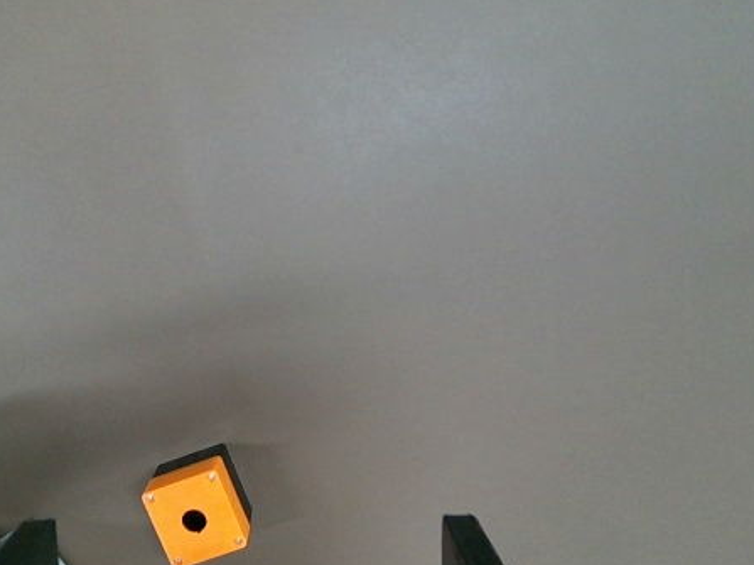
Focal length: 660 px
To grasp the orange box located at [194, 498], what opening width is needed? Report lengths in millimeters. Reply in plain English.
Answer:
Somewhere near 83 mm.
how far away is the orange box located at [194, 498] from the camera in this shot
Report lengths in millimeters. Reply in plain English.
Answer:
572 mm, roughly.
